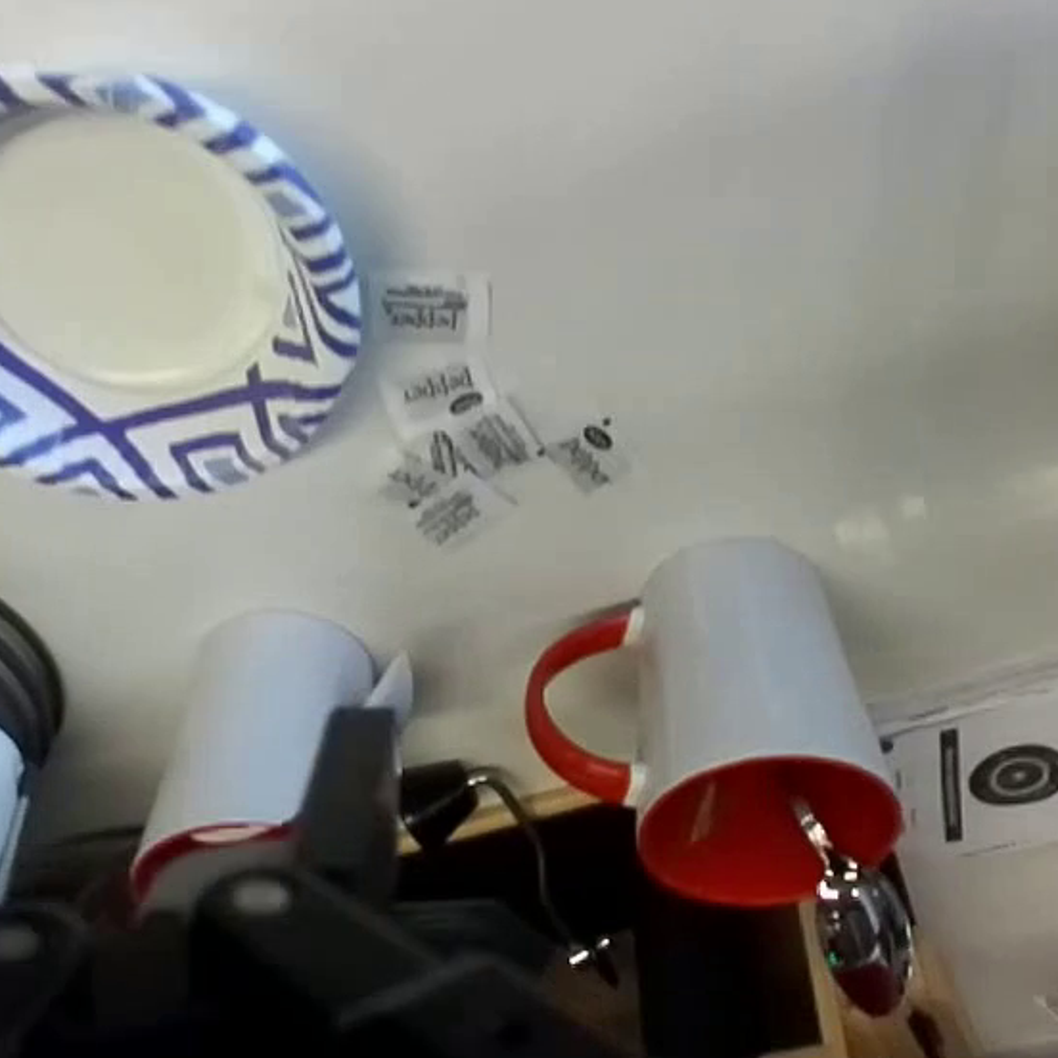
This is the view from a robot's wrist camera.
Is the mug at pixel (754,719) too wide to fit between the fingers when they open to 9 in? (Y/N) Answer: N
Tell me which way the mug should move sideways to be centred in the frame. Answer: Left
